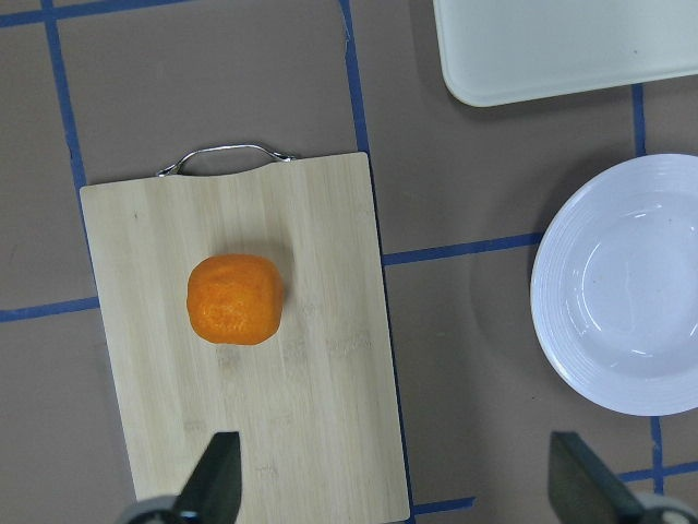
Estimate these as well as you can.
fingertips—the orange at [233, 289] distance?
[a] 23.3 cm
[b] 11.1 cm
a
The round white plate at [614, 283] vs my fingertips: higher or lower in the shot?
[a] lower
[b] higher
b
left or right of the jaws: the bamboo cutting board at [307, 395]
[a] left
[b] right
a
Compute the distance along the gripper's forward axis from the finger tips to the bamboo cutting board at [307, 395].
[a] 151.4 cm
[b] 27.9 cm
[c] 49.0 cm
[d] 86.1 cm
b
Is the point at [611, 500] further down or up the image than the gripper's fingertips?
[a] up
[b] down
b
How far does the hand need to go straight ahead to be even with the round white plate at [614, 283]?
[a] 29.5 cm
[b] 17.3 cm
a
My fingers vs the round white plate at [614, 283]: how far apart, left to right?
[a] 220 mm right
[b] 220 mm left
a
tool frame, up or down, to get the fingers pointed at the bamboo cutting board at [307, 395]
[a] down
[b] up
a
